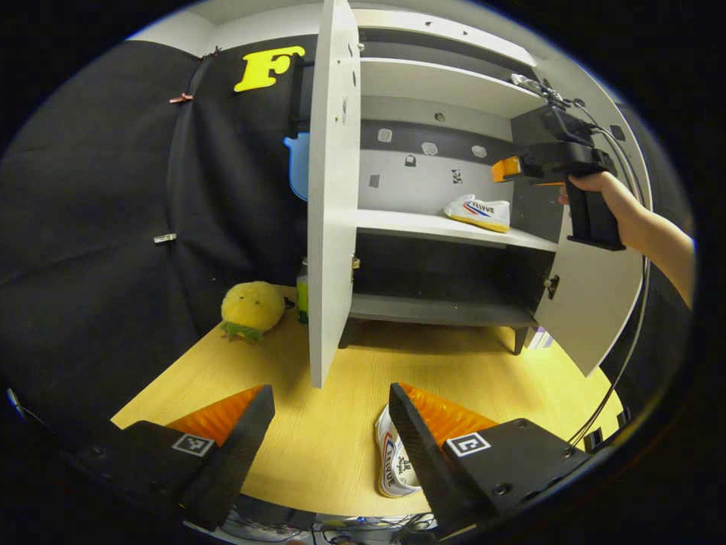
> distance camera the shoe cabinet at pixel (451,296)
58.1 cm.
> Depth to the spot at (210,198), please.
73.7 cm.
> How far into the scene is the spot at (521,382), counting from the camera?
42.2 cm.
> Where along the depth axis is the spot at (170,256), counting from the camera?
71.2 cm.
